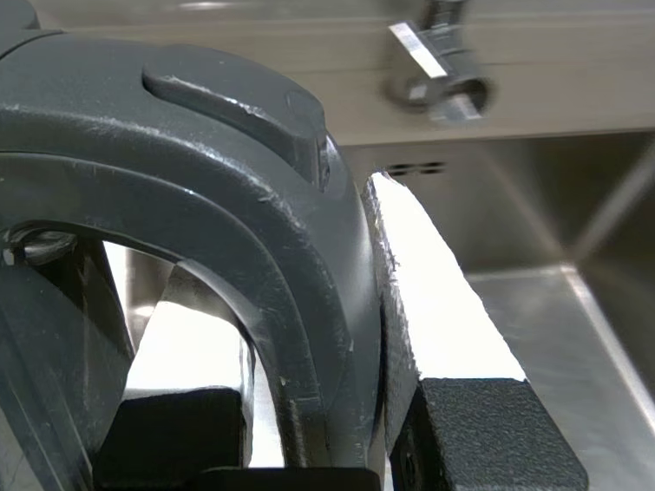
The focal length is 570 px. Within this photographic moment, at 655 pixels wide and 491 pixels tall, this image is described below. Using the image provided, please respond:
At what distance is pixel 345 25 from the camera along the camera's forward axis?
19.92 inches

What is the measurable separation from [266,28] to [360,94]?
101 millimetres

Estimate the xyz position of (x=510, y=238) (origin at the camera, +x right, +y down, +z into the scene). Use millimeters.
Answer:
(194, -7, 638)

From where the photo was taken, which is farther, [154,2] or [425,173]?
[425,173]

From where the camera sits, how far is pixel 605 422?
0.596 metres

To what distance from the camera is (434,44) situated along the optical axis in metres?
0.438

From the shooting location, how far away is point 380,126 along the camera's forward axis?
495 mm

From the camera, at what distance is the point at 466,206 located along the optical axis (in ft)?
1.897

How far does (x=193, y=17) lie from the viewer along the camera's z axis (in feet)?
1.516

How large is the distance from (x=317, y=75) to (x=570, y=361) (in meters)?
0.396

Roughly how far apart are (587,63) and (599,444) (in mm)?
366

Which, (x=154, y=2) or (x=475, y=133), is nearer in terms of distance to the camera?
(x=154, y=2)

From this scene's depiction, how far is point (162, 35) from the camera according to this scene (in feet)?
1.540

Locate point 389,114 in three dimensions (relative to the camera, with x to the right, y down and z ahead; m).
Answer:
(0.054, -0.115, 0.506)

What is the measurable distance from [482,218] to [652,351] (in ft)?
0.695

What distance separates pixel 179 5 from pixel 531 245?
0.447 m

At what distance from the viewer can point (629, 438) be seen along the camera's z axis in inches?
23.18

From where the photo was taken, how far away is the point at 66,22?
43.1 cm

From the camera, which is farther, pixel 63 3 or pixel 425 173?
pixel 425 173

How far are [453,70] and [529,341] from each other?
33.4 cm

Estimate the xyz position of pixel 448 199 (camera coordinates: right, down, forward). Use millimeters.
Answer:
(115, -45, 566)
